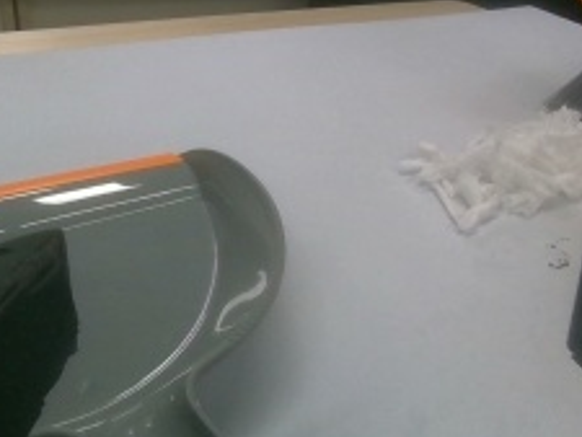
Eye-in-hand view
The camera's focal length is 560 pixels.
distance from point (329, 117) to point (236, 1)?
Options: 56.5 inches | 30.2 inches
56.5 inches
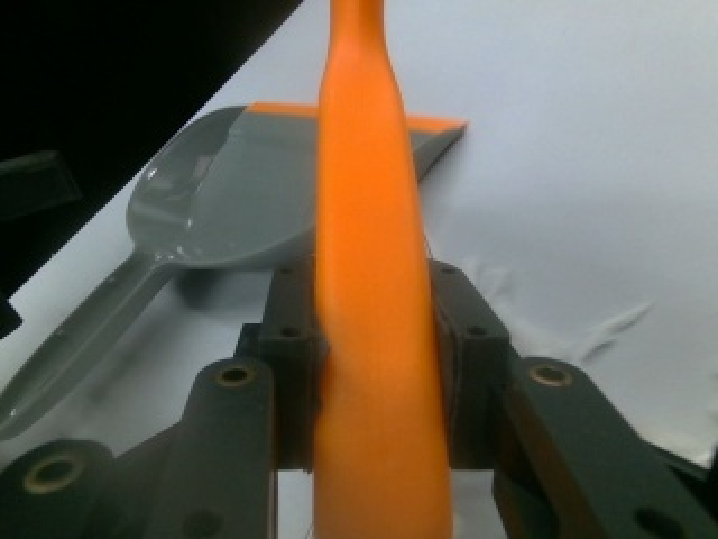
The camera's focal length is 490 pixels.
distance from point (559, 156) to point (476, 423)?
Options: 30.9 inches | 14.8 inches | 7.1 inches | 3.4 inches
7.1 inches
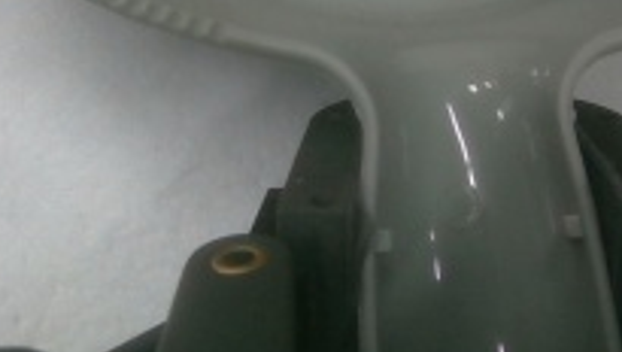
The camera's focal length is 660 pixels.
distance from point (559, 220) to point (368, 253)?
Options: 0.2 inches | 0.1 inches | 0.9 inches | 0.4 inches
0.9 inches
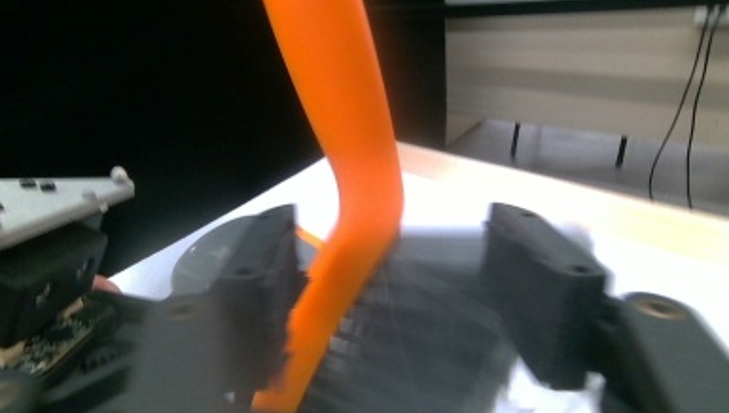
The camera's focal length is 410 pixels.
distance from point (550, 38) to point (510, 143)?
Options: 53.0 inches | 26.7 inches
26.7 inches
